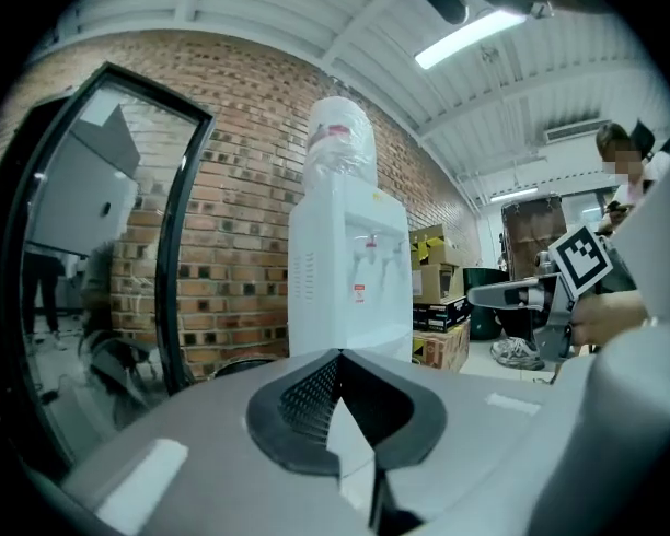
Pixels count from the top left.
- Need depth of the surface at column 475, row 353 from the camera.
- Approx. 1.008 m
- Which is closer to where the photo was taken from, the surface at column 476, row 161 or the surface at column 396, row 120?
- The surface at column 396, row 120
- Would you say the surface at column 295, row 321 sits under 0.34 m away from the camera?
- No
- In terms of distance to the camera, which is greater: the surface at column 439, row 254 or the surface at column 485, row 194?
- The surface at column 485, row 194
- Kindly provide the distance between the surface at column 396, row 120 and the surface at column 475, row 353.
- Approx. 2.688 m
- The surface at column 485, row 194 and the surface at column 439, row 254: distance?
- Approx. 4.714 m
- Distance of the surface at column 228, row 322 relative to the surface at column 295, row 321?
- Approx. 0.288 m
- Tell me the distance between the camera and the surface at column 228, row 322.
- Approx. 0.536 m
